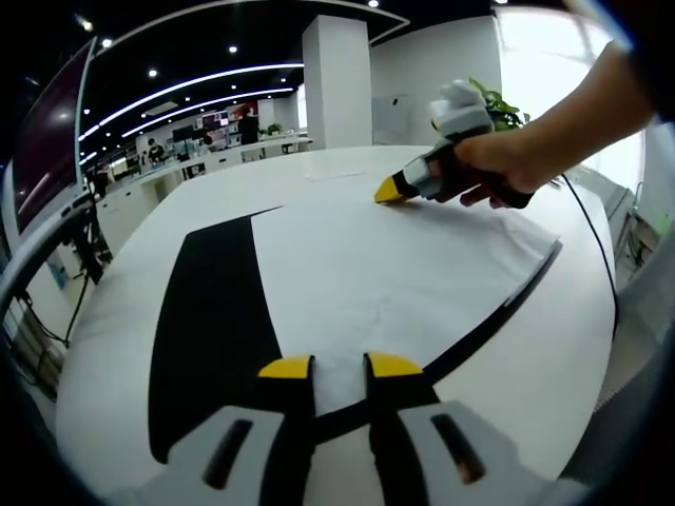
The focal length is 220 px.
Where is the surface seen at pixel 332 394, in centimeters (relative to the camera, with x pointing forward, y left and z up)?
(10.1, 0.4, -7.5)

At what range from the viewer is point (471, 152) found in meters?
0.177

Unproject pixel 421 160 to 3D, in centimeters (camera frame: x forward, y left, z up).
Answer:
(21.3, -8.7, 9.9)

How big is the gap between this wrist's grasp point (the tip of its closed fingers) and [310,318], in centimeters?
4.2

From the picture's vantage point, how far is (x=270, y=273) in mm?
195

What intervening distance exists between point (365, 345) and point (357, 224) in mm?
160

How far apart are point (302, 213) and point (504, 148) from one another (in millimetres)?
263

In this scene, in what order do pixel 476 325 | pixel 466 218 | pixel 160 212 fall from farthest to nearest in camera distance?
pixel 160 212, pixel 466 218, pixel 476 325

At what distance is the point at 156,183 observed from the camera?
189.6 centimetres

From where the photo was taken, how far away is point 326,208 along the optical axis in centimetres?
30.7

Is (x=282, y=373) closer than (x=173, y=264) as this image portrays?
Yes

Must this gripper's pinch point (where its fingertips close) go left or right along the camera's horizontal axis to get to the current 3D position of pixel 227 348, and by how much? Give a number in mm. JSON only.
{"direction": "left", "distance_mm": 80}

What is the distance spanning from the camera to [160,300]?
0.541 feet

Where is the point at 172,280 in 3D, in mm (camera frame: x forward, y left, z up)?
(192, 184, -31)

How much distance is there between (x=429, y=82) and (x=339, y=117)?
1362mm

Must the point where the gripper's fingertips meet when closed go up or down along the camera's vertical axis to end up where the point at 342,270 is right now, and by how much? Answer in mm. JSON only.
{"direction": "up", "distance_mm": 43}

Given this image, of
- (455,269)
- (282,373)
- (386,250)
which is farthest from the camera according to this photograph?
(386,250)

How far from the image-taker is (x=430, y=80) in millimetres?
2103

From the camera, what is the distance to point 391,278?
0.173 metres

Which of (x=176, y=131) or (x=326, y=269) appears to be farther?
(x=176, y=131)

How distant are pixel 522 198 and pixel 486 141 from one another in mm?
85

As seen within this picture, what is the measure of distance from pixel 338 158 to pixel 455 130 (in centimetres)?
60.5

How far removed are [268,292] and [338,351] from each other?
0.080m

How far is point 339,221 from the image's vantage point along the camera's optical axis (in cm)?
26.7

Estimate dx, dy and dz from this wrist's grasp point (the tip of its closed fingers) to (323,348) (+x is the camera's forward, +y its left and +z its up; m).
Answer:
(0.011, 0.014, 0.000)

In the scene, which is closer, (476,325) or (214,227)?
(476,325)

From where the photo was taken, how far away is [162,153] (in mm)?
3614
